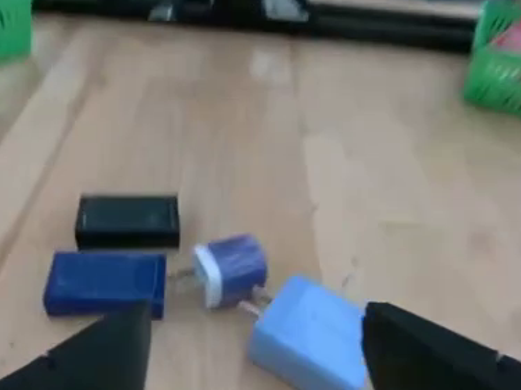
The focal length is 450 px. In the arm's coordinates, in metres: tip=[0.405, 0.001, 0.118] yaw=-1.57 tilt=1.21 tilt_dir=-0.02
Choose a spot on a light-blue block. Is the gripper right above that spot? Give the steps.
Light-blue block: pixel (306, 347)
Spot straight below the gripper: below the picture
Offset right in the picture ≈ 0.037 m
Offset up in the picture ≈ 0.050 m
Picture right, in the arm's axes = (cos(yaw), sin(yaw)) = (cos(-1.57), sin(-1.57)) = (0.001, -1.000)
Picture up, in the arm's axes = (-sin(yaw), cos(yaw)) = (1.000, 0.001)
Move = offset right * picture right + offset up * picture up = 0.037 * (0.001, -1.000) + 0.050 * (1.000, 0.001) = (0.050, -0.037) m
Target = tip + move = (0.405, 0.001) + (0.050, -0.037) = (0.455, -0.036) m
Distance to move = sqrt(0.050^2 + (-0.037)^2) = 0.062 m
Lined up (within 0.02 m)? 0.062 >= 0.02, so no
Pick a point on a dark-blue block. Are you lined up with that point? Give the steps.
Dark-blue block: pixel (99, 281)
Spot straight below the gripper: below the picture
Offset right in the picture ≈ -0.064 m
Offset up in the picture ≈ 0.093 m
Picture right, in the arm's axes = (cos(yaw), sin(yaw)) = (cos(-1.57), sin(-1.57)) = (0.001, -1.000)
Picture up, in the arm's axes = (-sin(yaw), cos(yaw)) = (1.000, 0.001)
Move = offset right * picture right + offset up * picture up = -0.064 * (0.001, -1.000) + 0.093 * (1.000, 0.001) = (0.093, 0.064) m
Target = tip + move = (0.405, 0.001) + (0.093, 0.064) = (0.498, 0.065) m
Distance to move = sqrt(0.093^2 + 0.064^2) = 0.113 m
Lined up (within 0.02 m)? 0.113 >= 0.02, so no
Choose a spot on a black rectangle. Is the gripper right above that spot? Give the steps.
Black rectangle: pixel (120, 221)
Spot straight below the gripper: below the picture
Offset right in the picture ≈ -0.060 m
Offset up in the picture ≈ 0.138 m
Picture right, in the arm's axes = (cos(yaw), sin(yaw)) = (cos(-1.57), sin(-1.57)) = (0.001, -1.000)
Picture up, in the arm's axes = (-sin(yaw), cos(yaw)) = (1.000, 0.001)
Move = offset right * picture right + offset up * picture up = -0.060 * (0.001, -1.000) + 0.138 * (1.000, 0.001) = (0.138, 0.060) m
Target = tip + move = (0.405, 0.001) + (0.138, 0.060) = (0.543, 0.061) m
Distance to move = sqrt(0.138^2 + 0.060^2) = 0.150 m
Lined up (within 0.02 m)? 0.150 >= 0.02, so no
